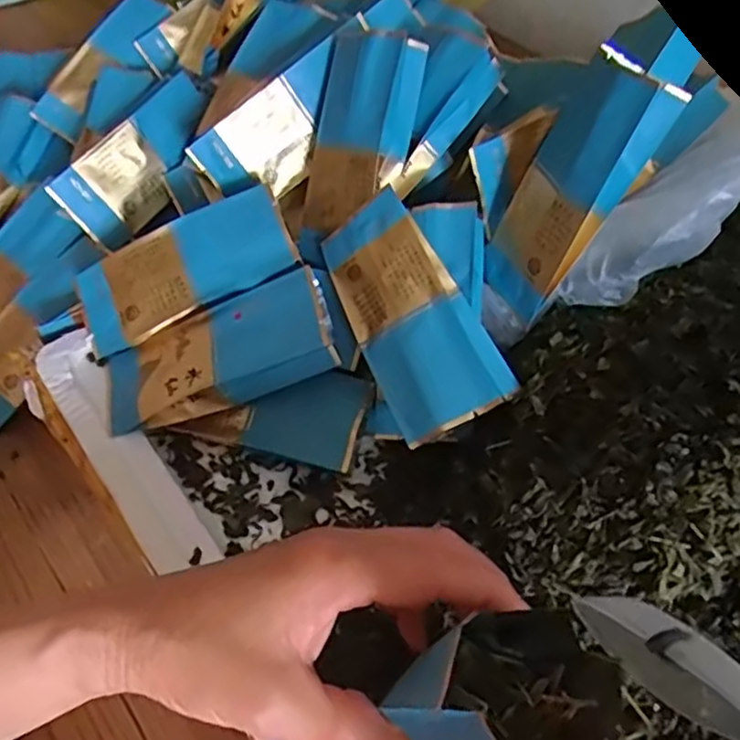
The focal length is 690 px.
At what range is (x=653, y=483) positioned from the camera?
0.275 metres

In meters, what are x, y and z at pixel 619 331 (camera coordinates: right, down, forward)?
(0.129, -0.020, 0.354)

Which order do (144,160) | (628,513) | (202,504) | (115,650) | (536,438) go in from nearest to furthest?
(115,650) < (628,513) < (536,438) < (202,504) < (144,160)

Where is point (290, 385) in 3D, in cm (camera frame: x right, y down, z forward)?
(-4.3, 0.9, 36.5)

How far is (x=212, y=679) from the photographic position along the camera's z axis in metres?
0.221

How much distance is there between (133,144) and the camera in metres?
0.433

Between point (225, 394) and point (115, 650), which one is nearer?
point (115, 650)

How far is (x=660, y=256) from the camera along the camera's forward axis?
330 mm

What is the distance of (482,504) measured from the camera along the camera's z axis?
32.2cm

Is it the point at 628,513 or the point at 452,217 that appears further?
the point at 452,217

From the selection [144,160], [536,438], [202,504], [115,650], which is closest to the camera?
[115,650]

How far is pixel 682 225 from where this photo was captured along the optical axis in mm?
313

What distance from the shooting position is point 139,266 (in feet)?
1.264

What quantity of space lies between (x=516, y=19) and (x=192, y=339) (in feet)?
2.031

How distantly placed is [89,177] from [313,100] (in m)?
0.146

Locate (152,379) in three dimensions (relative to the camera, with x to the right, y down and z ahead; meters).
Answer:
(-0.116, 0.005, 0.364)

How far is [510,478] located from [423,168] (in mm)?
183

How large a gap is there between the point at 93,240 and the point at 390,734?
34.5cm

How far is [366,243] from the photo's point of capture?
0.369 m

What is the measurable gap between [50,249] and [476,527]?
32.0 cm

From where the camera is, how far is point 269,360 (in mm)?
344

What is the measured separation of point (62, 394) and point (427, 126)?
0.248 m

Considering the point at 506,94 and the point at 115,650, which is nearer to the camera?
the point at 115,650
